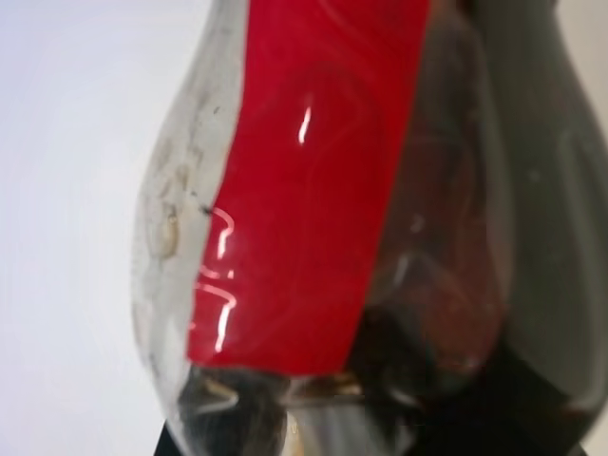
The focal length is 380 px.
Relative to the camera, the red label at x=304, y=171 sits at a depth of 0.100 m.
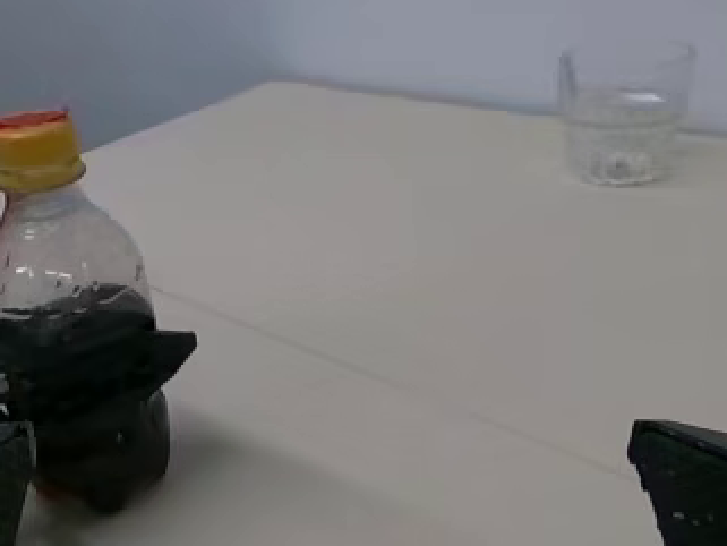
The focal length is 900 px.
Relative to the camera, the dark drink at x=71, y=322 sits at a depth of 0.325 m.
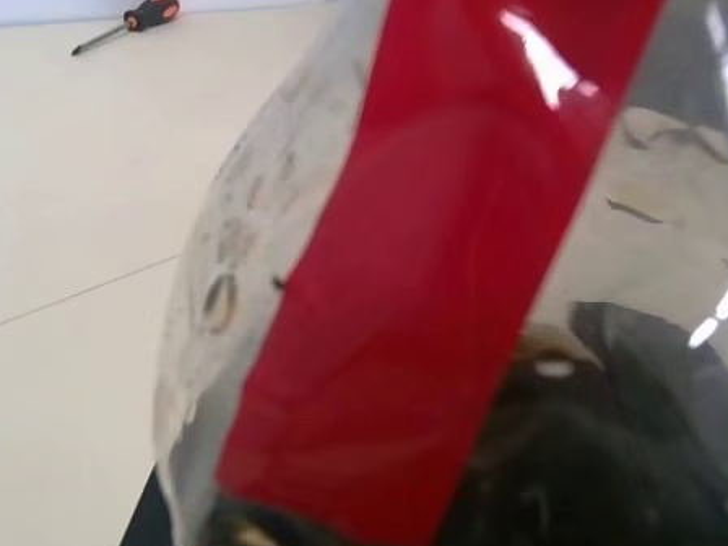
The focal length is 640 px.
Relative to the camera, the surface at x=148, y=34 sits at a depth of 0.665 m.
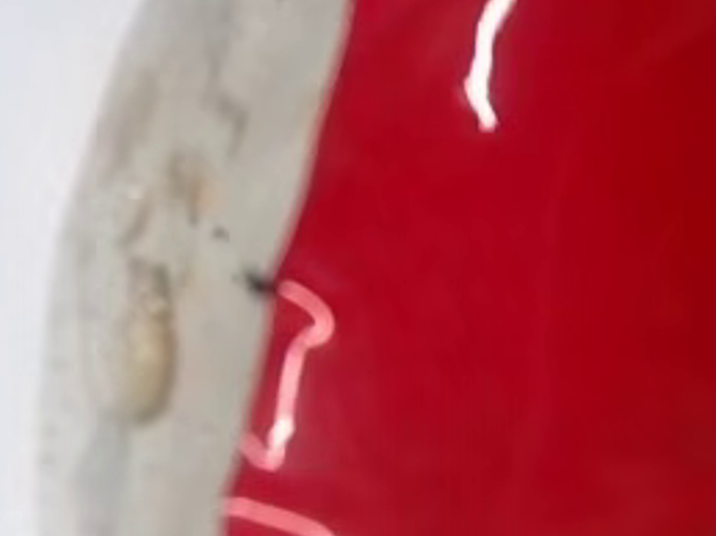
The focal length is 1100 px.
Relative to the camera, the red label at x=540, y=197 sits at a depth of 0.125 m.
